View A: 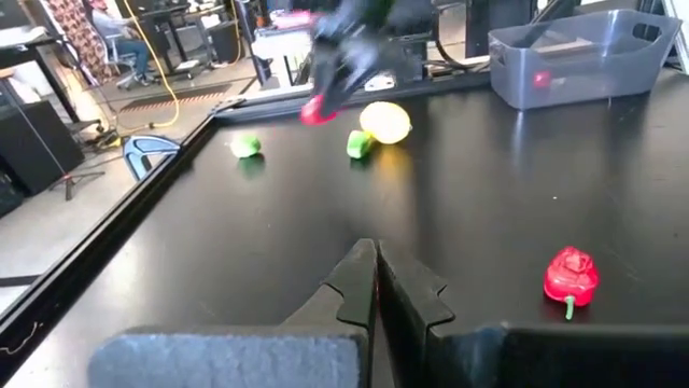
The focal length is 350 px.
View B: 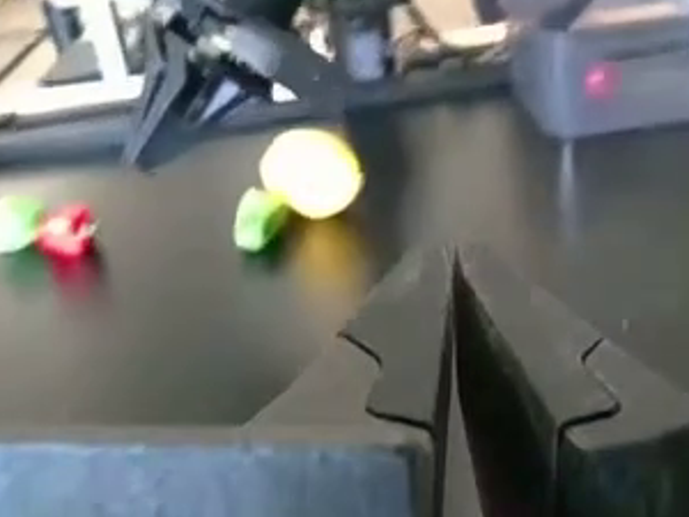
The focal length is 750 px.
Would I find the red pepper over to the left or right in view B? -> left
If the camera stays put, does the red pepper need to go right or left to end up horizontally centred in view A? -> left
